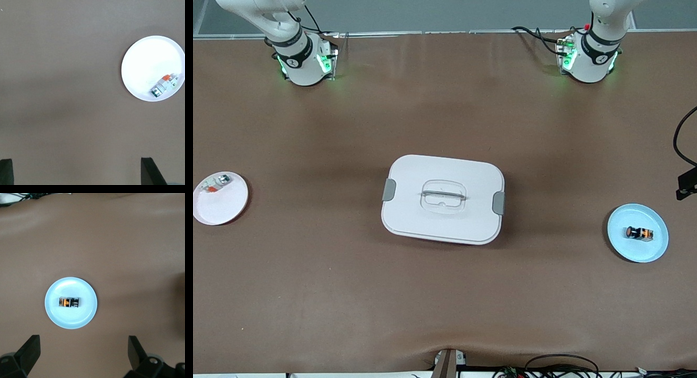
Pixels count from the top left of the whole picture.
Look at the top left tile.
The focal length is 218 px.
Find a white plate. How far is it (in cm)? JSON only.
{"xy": [146, 63], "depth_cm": 61.3}
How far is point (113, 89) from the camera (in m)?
0.630
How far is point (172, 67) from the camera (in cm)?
61.6
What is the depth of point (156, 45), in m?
0.604
